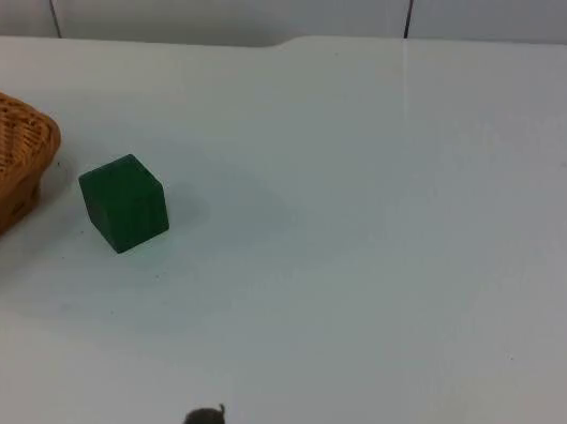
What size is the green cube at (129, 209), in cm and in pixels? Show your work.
Actual size: about 6.7 cm
Endpoints: (109, 164), (143, 241)
Size in the image = sqrt((143 - 109)^2 + (241 - 164)^2) = 84 px
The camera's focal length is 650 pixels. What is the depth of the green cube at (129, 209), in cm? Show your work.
Depth = focal length * actual size / size in the image = 650 * 6.7 / 84 = 51.8 cm
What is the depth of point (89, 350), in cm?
46.9
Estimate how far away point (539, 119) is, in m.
0.630
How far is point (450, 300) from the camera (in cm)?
49.1
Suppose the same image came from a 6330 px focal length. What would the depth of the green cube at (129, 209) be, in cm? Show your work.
Depth = focal length * actual size / size in the image = 6330 * 6.7 / 84 = 504.9 cm
